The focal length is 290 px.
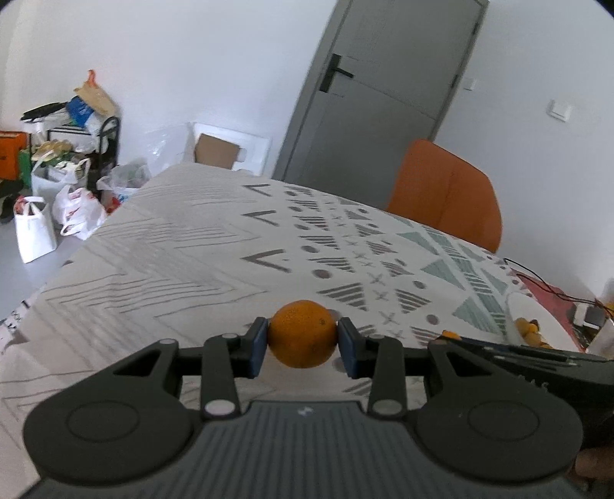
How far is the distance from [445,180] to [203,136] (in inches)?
49.67

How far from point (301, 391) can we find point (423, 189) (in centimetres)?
70.4

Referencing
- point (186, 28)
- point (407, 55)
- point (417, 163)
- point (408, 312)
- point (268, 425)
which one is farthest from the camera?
point (407, 55)

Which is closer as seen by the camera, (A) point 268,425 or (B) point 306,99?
(A) point 268,425

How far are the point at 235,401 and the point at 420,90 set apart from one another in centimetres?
185.3

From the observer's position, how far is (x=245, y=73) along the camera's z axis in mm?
1288

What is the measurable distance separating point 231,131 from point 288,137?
321 mm

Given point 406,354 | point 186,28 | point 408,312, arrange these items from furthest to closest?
point 186,28 → point 408,312 → point 406,354

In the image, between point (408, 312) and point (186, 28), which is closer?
point (408, 312)

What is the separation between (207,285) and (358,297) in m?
0.139

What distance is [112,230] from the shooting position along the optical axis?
22.5 cm

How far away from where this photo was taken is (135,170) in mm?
1286

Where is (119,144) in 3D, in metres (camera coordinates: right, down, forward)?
(-1.131, -0.683, 1.377)

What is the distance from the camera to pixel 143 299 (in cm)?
18.0

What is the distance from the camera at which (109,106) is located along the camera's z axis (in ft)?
3.751

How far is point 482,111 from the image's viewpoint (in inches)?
47.14

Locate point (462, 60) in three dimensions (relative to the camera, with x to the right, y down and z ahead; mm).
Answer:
(1000, -1249, 1292)

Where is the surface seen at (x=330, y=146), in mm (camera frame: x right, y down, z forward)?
(150, -644, 1584)

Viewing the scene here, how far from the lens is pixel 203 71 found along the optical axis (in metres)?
1.241

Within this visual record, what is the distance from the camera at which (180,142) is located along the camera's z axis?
1.291 meters

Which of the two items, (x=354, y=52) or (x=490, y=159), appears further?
(x=354, y=52)

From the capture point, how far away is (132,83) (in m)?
1.185

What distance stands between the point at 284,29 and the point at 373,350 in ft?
5.384
